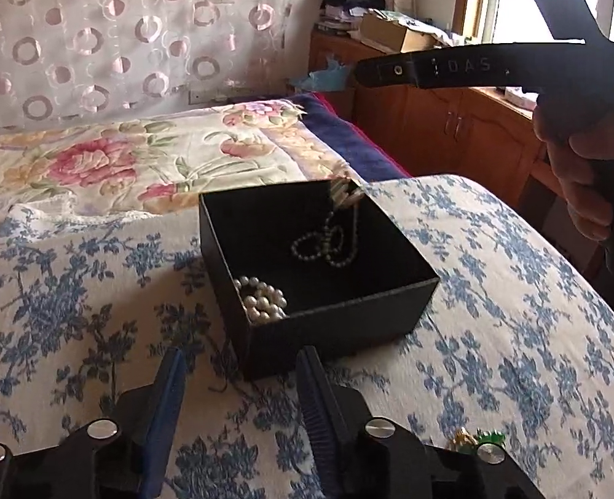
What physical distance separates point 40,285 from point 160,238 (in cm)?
11.1

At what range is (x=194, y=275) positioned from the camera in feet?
0.92

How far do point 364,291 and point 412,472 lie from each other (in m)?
0.23

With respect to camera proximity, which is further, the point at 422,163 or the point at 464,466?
the point at 422,163

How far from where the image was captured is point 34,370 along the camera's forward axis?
7.41 inches

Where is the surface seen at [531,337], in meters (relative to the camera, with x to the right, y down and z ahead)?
(0.201, 0.073, 0.283)

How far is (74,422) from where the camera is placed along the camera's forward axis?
171 mm

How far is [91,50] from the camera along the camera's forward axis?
148.2 cm

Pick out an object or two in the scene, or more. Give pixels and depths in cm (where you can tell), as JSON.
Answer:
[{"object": "bead necklace", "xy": [326, 245]}, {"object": "black box", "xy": [341, 322], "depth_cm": 21.1}, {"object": "blue-flowered cloth", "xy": [9, 337], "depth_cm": 20.0}, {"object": "pearl bracelet", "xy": [262, 300]}]

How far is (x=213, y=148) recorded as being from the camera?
1093mm

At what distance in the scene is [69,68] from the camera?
1468 millimetres

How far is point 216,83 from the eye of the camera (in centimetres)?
194.4

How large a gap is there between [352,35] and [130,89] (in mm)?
1240

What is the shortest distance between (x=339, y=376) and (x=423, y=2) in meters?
2.24

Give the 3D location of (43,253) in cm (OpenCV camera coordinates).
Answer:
(-22.4, 0.2, 26.7)

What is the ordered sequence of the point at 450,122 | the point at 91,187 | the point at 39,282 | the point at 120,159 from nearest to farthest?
1. the point at 39,282
2. the point at 91,187
3. the point at 120,159
4. the point at 450,122

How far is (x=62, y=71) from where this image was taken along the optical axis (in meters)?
1.46

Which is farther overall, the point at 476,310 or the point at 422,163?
the point at 422,163
